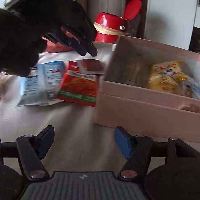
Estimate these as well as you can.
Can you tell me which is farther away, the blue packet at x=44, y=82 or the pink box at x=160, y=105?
The blue packet.
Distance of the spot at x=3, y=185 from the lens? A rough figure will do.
4 centimeters.
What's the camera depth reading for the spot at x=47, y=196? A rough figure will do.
4 centimeters.
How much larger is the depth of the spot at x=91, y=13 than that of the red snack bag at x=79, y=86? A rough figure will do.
89 centimeters.
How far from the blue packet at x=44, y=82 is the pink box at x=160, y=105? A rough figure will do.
18 centimeters.
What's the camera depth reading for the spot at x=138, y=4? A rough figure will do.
91 centimeters.
